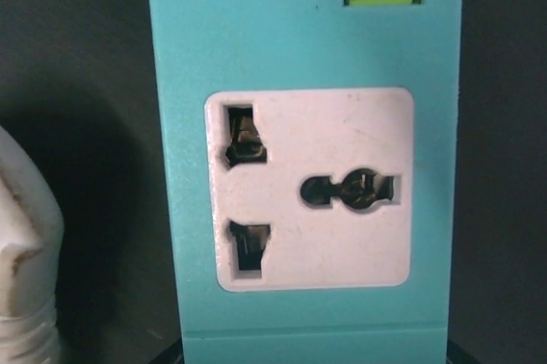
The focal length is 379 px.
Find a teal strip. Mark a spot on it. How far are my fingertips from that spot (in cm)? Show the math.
Where the fingertips would meet: pixel (315, 348), depth ~ 9.6 cm
Teal strip: pixel (308, 43), depth ~ 6.2 cm
Forward = object depth - fingertip depth = 6.2 - 9.6 = -3.4 cm
Right of the fingertips ~ -0.2 cm
Down from the fingertips ~ -6.2 cm
Total distance = sqrt(forward**2 + right**2 + down**2) = sqrt((-3.4)**2 + (-0.2)**2 + (-6.2)**2) = 7.1 cm
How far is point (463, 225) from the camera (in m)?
0.12
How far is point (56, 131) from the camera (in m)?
0.10
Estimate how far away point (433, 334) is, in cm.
7.2
